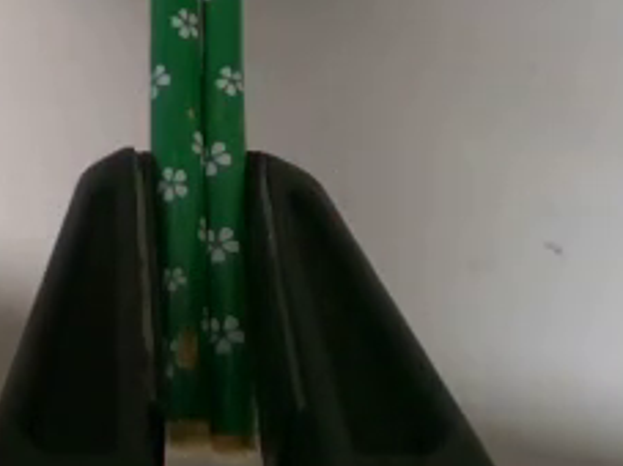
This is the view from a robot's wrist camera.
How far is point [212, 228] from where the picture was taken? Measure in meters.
0.119 m
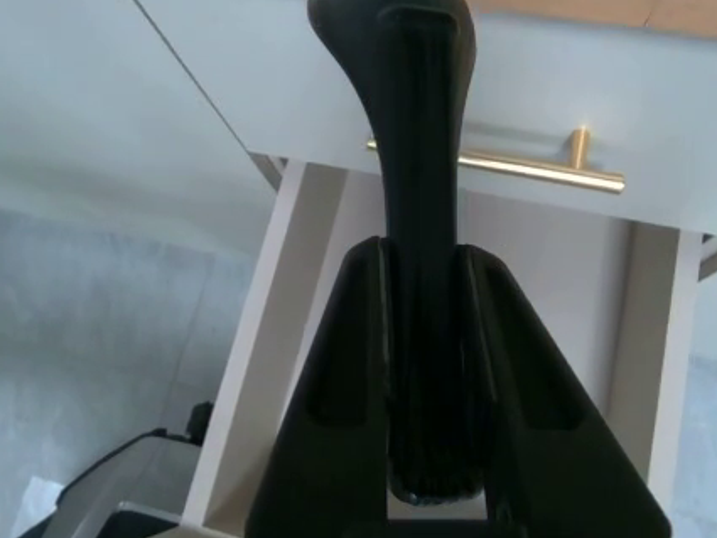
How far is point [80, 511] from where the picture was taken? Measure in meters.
0.727 m
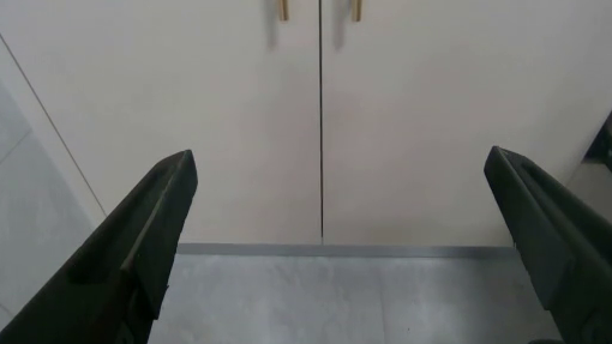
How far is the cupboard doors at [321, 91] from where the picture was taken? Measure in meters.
0.548 m
